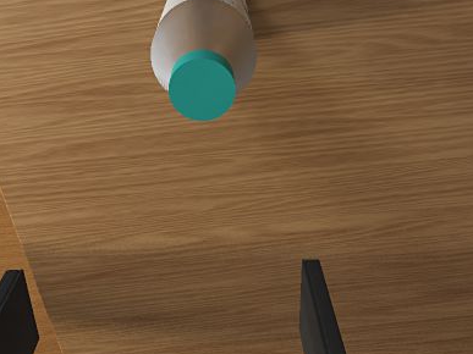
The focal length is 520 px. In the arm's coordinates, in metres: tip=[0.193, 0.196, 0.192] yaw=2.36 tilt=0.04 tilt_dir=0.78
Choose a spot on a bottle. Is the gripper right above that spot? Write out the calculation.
Bottle: at (204, 44)
Spot straight below the gripper: (189, 97)
Error right in the image ≈ 0.007 m
Error up in the image ≈ 0.018 m
Image right, in the arm's axes = (cos(yaw), sin(yaw)) = (cos(2.36), sin(2.36)) = (-0.710, 0.704)
Image up, in the arm's axes = (-sin(yaw), cos(yaw)) = (-0.704, -0.710)
Move = error right × image right + error up × image up = 0.007 × (-0.710, 0.704) + 0.018 × (-0.704, -0.710) = (-0.018, -0.008) m
Goal = tip + move = (0.193, 0.196) + (-0.018, -0.008) = (0.175, 0.188) m
Length of the move = √((-0.018)² + (-0.008)²) = 0.01970 m
Lined up (within 0.02 m)? 0.01970 < 0.02, so yes
